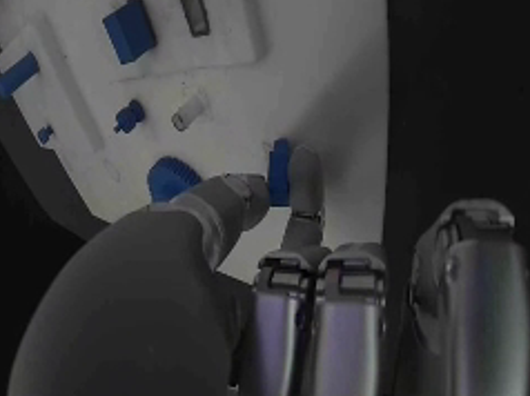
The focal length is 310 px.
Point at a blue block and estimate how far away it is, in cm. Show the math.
Position in the image: (130, 32)
Edge pixels: (121, 7), (140, 55)
Span in pixels = √((140 − 121)² + (55 − 7)²) = 52 px
True span ≈ 2.1 cm
Depth = focal length × true span / span in pixels = 310 × 2.1 / 52 = 12.5 cm
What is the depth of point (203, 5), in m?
0.114
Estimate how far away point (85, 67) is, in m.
0.206
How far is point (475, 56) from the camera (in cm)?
7.8
